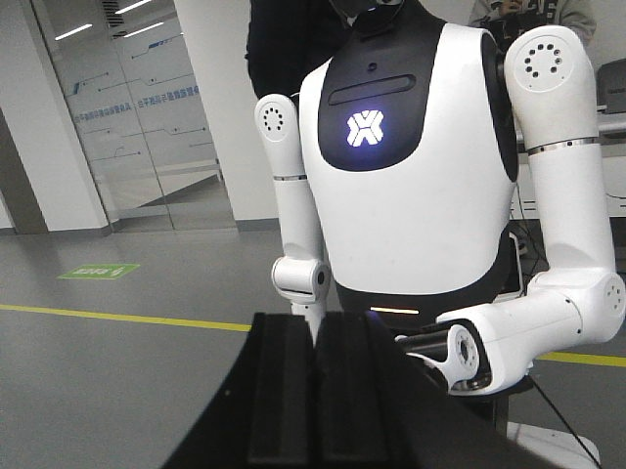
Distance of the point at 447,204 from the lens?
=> The point at 447,204 appears at a camera distance of 0.63 meters.
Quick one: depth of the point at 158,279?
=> The distance from the camera to the point at 158,279 is 3.64 meters.
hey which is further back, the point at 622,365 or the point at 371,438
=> Comparing the point at 622,365 with the point at 371,438, the object at greater depth is the point at 622,365.
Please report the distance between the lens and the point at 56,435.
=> The scene depth at the point at 56,435 is 2.04 meters.
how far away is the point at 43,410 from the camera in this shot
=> The point at 43,410 has a depth from the camera of 2.24 meters.
